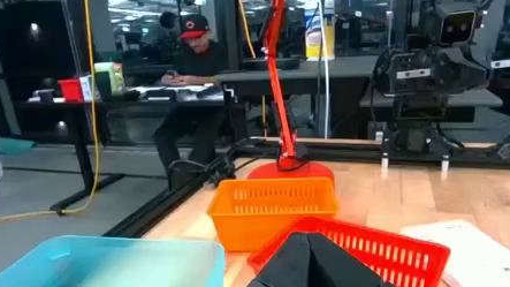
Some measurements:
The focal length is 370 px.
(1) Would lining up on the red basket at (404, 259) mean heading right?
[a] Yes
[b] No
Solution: [a]
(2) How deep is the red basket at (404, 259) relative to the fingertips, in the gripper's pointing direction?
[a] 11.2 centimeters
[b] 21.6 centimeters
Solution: [b]
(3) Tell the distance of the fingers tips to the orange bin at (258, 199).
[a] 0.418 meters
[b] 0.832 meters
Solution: [a]
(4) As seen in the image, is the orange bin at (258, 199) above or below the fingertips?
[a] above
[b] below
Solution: [a]
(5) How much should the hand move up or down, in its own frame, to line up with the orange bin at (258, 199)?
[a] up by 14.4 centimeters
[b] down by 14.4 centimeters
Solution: [b]
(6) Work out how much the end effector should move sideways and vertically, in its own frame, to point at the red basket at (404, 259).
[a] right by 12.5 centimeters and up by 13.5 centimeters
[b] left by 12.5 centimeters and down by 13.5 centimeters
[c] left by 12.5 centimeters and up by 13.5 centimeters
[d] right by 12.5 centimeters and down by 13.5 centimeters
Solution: [d]
